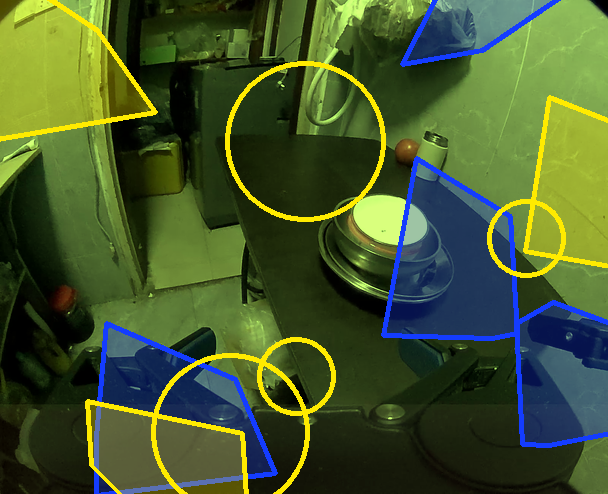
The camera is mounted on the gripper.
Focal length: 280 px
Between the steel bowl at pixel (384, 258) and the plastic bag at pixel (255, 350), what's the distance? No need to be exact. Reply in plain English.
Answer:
Around 49 centimeters.
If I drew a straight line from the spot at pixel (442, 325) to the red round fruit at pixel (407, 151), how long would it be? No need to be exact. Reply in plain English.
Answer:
I'd say 48 centimeters.
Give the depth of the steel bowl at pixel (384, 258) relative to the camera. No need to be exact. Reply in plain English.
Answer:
Close to 27 centimeters.
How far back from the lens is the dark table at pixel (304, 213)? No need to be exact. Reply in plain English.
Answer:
Looks like 41 centimeters.
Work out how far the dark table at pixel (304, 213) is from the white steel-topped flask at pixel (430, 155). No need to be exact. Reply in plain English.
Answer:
Roughly 36 centimeters.
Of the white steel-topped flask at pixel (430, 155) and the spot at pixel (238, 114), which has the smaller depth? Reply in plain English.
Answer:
The white steel-topped flask at pixel (430, 155), by the look of it.
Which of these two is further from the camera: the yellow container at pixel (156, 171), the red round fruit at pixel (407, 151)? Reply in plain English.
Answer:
The yellow container is the more distant one.
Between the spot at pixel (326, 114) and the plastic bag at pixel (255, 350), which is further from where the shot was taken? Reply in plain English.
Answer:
The spot at pixel (326, 114) is more distant.
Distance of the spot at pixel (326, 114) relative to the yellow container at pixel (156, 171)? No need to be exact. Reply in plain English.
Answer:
Roughly 120 centimeters in a straight line.
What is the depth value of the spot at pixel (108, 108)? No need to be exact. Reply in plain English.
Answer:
64 centimeters or so.
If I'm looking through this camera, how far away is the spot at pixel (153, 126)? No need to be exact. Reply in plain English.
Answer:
I'd estimate 135 centimeters.
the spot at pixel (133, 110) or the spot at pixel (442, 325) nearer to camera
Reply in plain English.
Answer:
The spot at pixel (442, 325).
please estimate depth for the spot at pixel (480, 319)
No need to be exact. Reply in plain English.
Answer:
Around 30 centimeters.
